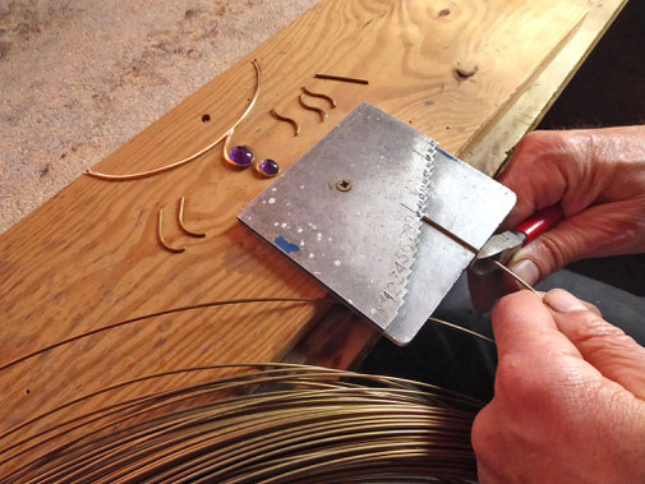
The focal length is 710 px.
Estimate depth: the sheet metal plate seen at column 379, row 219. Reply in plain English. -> About 0.280 m from the camera.
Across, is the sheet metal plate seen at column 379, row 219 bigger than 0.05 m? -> Yes
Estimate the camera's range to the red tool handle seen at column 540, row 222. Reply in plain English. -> Close to 0.304 m.
